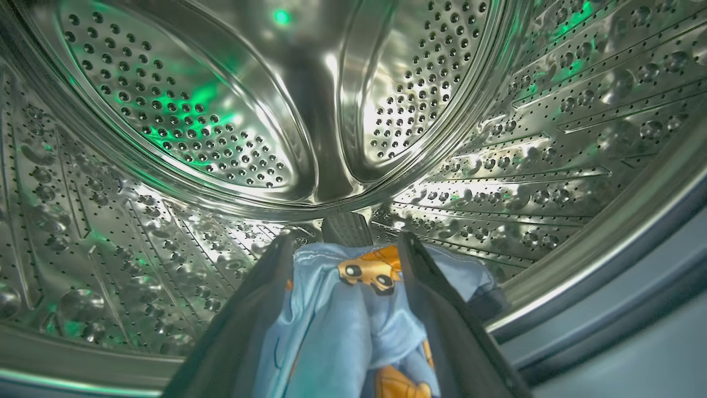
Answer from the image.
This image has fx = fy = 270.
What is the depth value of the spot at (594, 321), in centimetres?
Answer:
11.7 cm
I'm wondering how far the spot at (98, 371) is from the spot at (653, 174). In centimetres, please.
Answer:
28.5 cm
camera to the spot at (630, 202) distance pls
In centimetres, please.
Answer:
13.0 cm
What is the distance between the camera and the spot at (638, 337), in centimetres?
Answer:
10.3 cm
